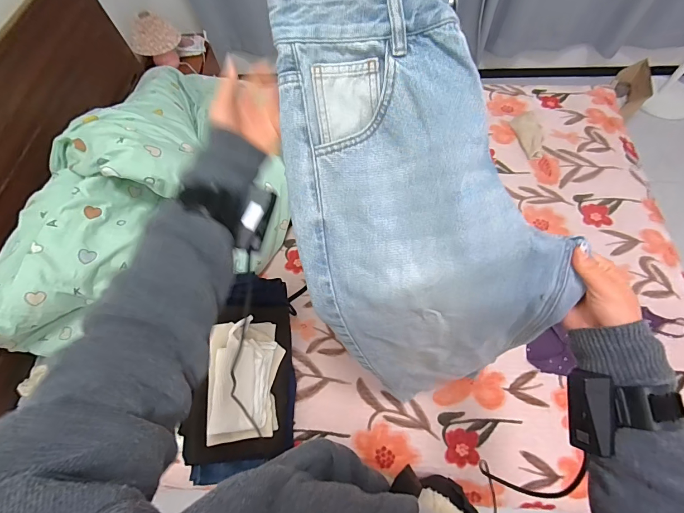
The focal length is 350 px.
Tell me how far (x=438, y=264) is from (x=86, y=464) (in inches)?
11.63

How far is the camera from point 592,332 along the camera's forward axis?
0.34 meters

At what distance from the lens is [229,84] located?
386 mm

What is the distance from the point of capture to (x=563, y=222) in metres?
1.15

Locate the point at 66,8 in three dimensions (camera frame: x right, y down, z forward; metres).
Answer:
(-0.908, -0.816, 1.159)

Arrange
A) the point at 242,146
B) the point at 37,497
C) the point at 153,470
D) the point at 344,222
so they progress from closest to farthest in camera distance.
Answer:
the point at 37,497, the point at 153,470, the point at 344,222, the point at 242,146

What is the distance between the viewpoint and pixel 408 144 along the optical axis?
1.106 feet

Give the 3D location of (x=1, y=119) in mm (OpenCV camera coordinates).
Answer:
(-889, -358, 921)

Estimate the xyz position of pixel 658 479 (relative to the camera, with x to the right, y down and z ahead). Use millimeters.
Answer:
(264, 186, 294)

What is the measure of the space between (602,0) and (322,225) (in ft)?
6.85

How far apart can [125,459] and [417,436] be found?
33.40 inches

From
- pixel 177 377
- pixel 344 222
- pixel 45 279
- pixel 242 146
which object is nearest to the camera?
pixel 177 377

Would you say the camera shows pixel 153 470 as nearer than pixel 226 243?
Yes

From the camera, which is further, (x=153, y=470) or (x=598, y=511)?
(x=598, y=511)

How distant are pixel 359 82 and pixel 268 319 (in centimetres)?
68.9

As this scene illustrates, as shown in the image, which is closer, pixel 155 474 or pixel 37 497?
pixel 37 497

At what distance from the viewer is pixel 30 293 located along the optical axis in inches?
28.80

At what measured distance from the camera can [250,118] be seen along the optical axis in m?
0.42

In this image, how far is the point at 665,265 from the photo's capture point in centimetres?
107.1

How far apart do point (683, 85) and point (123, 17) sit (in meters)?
2.77

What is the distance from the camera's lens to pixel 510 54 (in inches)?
72.59

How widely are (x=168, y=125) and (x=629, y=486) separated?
1117 millimetres

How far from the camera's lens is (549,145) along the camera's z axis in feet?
4.32
